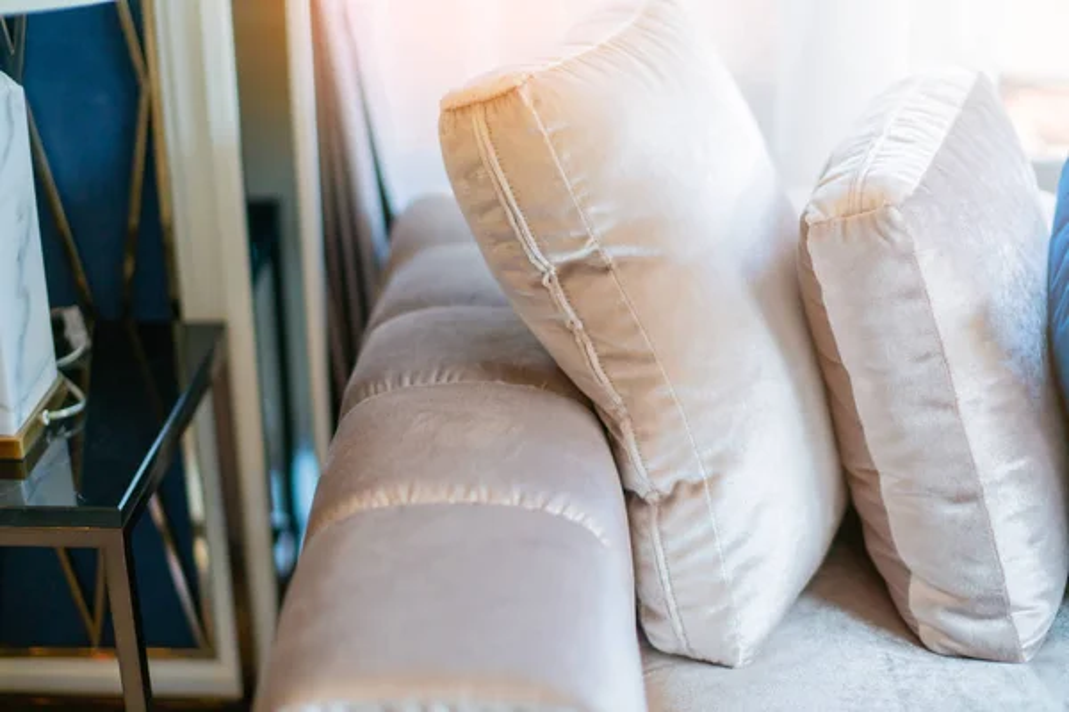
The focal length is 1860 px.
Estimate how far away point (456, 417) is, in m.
1.365
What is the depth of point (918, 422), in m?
1.393
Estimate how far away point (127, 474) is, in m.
1.479
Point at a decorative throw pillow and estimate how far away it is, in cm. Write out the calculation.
Position in the image: (945, 365)
Endpoints: (907, 82), (982, 654)
Size in pixels = √((982 - 907)² + (654 - 82)²) = 577 px
Real size ≈ 44.0 cm
Depth = focal length × real size / size in pixels = 1860 × 44.0 / 577 = 141.8 cm
